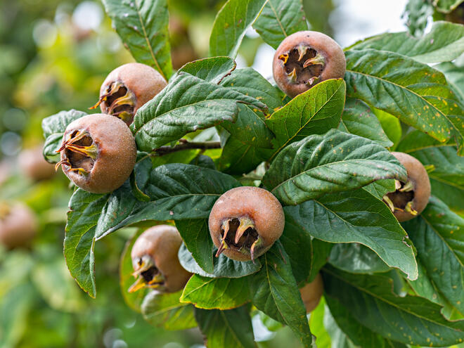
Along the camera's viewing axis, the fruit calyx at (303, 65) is 41.5 centimeters out.
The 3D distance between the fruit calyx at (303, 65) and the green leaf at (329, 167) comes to 7.6 centimeters.
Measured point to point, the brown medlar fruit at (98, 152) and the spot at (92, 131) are 1.1 centimeters apart.
